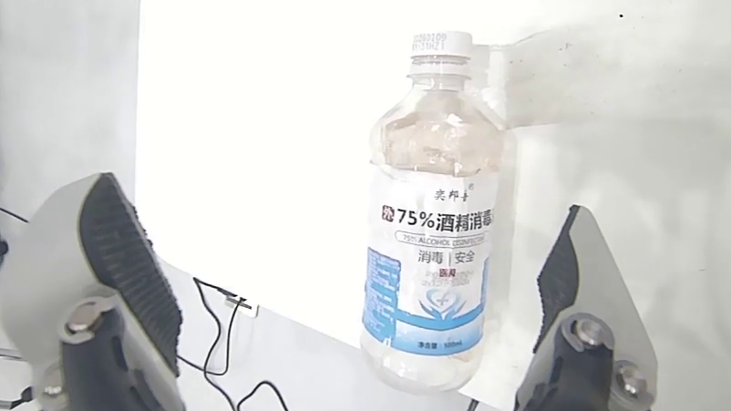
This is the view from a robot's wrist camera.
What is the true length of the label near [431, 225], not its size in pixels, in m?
0.088
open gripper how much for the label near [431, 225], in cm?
5.9
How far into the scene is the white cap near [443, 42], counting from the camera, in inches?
7.7
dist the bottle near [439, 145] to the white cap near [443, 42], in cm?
4.6
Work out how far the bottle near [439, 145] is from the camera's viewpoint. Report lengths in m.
0.196
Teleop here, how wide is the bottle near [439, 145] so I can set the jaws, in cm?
6.0
